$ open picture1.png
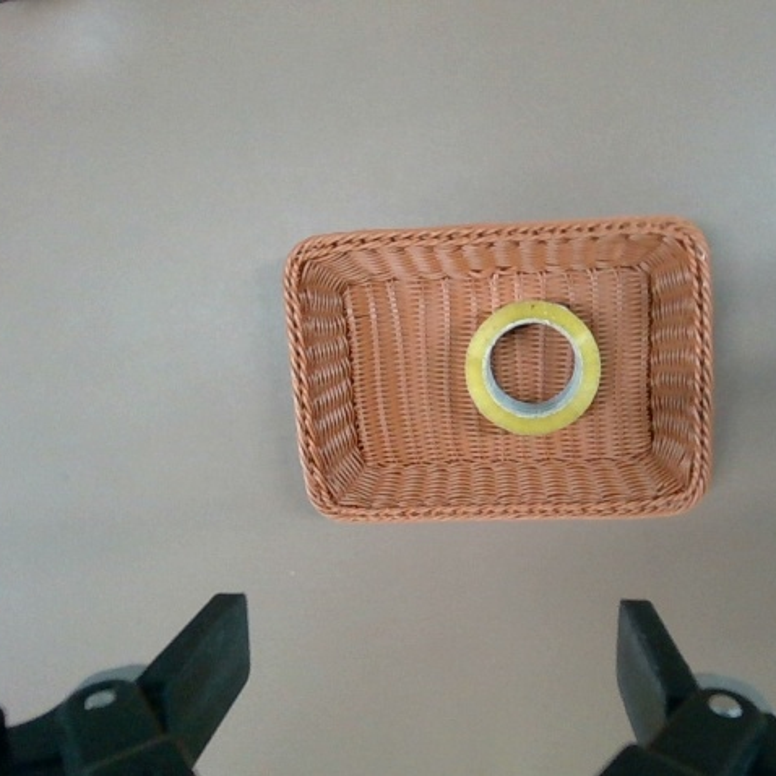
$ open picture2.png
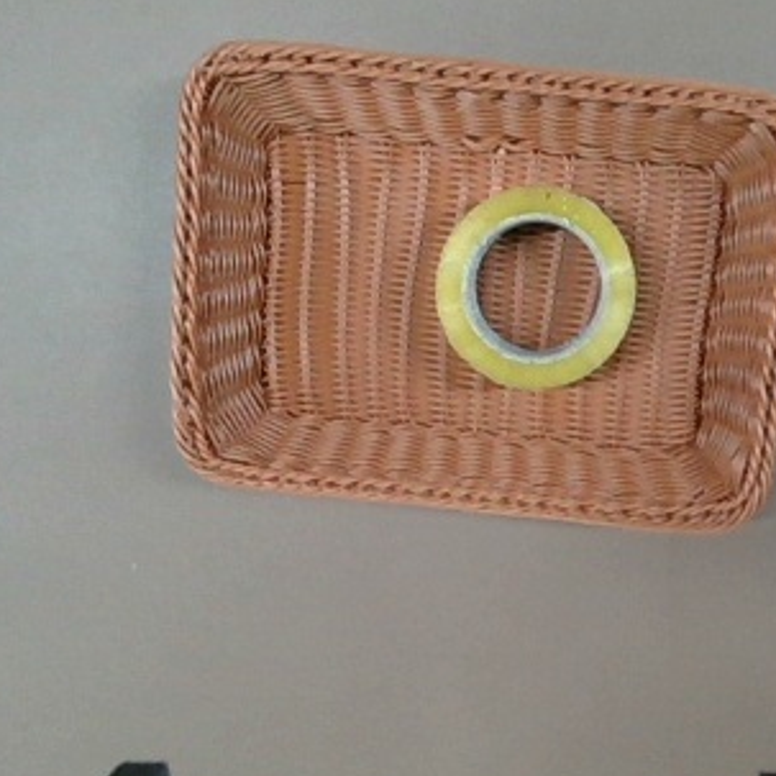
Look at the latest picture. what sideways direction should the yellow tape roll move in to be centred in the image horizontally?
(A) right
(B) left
B
